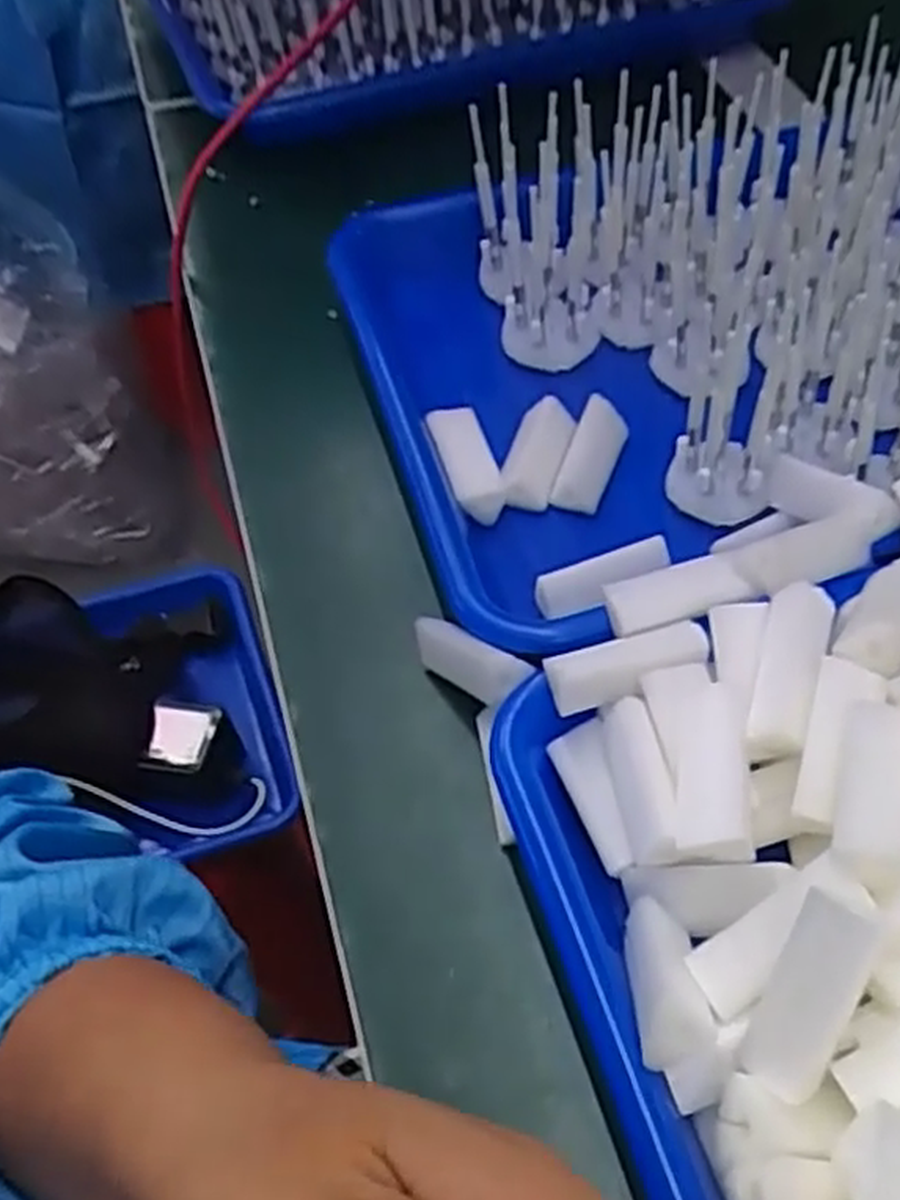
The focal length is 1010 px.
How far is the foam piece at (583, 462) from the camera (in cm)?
37.4
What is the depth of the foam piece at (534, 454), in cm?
37.6
